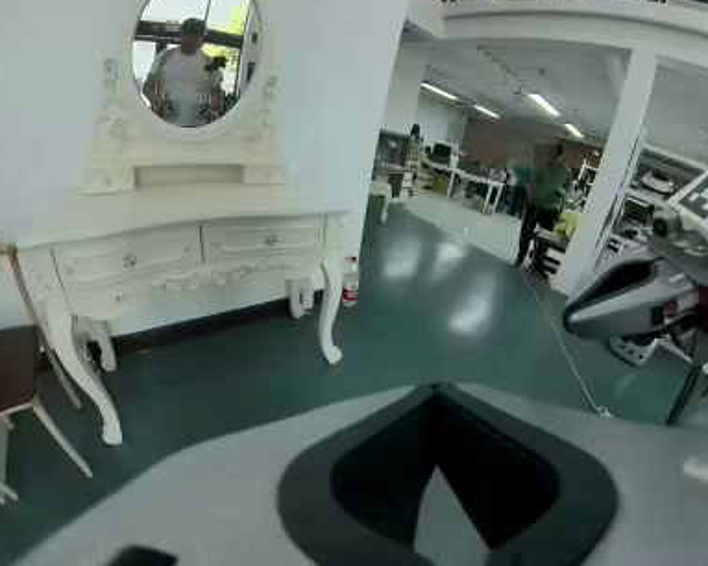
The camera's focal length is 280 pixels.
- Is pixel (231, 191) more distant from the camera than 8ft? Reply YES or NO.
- NO
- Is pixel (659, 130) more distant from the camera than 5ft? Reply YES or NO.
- YES
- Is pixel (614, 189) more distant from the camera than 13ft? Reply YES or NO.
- NO
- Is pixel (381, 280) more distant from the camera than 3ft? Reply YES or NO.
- YES
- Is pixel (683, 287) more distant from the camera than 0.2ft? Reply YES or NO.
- YES
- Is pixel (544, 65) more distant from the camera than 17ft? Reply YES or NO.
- NO
